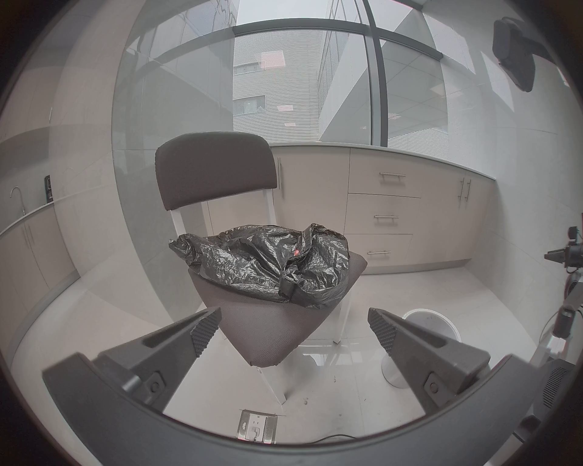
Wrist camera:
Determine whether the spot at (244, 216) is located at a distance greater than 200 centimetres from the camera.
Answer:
No.
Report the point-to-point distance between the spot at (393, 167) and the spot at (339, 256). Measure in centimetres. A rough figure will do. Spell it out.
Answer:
Sixty-five centimetres.
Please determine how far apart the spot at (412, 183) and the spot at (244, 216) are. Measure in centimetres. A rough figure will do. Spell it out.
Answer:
Ninety-three centimetres.
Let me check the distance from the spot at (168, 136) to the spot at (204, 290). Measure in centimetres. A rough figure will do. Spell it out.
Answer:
Sixty-seven centimetres.
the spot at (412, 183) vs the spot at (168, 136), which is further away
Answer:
The spot at (412, 183).
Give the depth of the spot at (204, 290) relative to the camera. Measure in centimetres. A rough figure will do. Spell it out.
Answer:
Twenty-nine centimetres.
